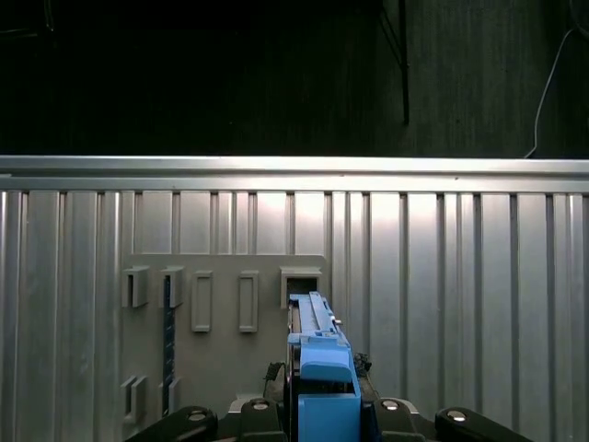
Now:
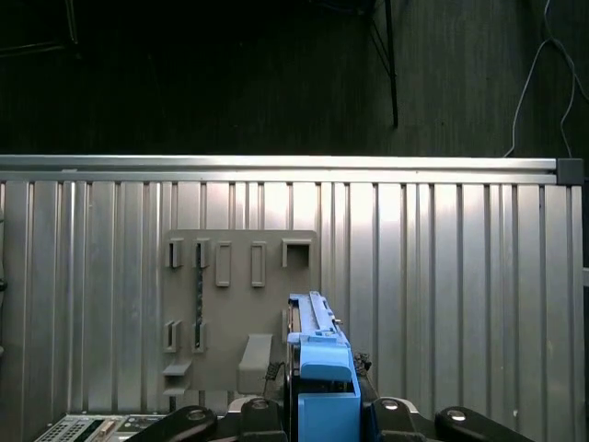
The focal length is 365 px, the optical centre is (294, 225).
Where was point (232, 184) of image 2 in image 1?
[214, 194]
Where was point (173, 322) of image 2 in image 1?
[134, 380]
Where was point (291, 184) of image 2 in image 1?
[292, 194]
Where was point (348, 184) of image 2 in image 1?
[367, 194]
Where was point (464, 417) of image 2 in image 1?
on the gripper
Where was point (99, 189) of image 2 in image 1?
[39, 200]
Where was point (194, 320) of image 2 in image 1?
[161, 379]
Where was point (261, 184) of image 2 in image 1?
[253, 194]
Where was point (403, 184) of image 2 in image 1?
[440, 194]
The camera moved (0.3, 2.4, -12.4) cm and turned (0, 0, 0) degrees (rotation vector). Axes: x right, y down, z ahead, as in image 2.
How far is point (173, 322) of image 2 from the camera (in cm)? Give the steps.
Same point in image 1: (134, 380)
Lens distortion: small
With the camera's turn undone = (134, 380) rotated by (0, 0, 0) degrees = (134, 380)
Disparity in y = 380 − 322 = 58 px
Pixels from centre = 380 − 225 = 155 px
Depth = (focal length × move down − pixels from centre × move ahead) / disparity = (365 × 2.4 − 155 × (-12.4)) / 58 = (876 − (-1922)) / 58 = 2798 / 58 = 48.2 cm
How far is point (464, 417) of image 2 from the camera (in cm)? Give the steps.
Same point in image 1: it moves with the camera, so can't triangulate
Depth ≈ 10.2 cm
